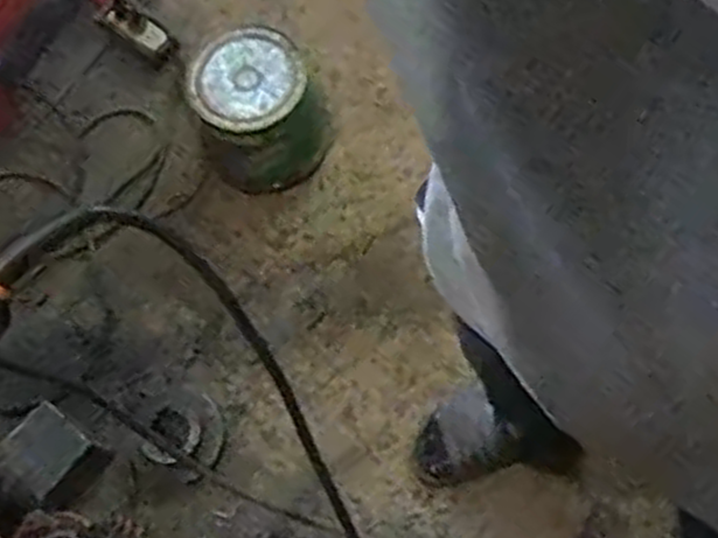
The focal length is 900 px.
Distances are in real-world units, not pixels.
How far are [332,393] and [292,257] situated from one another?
0.220m

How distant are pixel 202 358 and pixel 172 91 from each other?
18.06 inches

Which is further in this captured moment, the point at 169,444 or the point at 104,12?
the point at 104,12

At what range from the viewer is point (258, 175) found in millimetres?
1322

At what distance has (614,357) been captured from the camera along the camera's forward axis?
0.976 ft

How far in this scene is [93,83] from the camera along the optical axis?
1.427 metres

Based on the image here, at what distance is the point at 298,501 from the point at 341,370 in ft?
0.632

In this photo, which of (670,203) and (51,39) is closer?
(670,203)

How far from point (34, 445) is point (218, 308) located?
32.1 cm

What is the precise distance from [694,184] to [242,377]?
1.089 metres

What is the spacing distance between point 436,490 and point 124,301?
526 mm

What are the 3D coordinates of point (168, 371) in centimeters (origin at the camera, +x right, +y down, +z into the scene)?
(-27.5, 14.8, 128.5)

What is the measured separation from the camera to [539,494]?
123.6 cm

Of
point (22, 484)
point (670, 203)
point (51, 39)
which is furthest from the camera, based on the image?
point (51, 39)

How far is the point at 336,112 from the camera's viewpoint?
141.6 cm

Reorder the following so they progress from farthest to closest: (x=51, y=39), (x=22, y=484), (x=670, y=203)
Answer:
(x=51, y=39)
(x=22, y=484)
(x=670, y=203)

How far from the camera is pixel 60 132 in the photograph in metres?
1.403

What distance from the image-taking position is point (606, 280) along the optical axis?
28.2cm

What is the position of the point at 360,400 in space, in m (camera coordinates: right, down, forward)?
(0.002, 0.190, 1.289)

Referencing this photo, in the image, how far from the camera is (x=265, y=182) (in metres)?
1.339

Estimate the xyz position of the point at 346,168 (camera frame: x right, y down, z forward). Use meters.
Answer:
(-0.020, -0.156, 1.398)

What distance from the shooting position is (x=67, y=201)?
141.6 centimetres

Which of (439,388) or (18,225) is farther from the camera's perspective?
(18,225)
